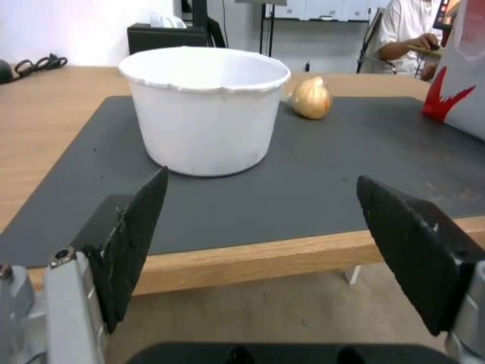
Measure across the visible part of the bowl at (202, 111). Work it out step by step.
Actual size ≈ 18.9 cm
Edges: (134, 109), (276, 115)
Size in the image = sqrt((276 - 134)^2 + (115 - 109)^2) = 142 px
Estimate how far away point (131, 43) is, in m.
0.643
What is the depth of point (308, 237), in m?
0.267
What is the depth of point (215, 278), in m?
0.246
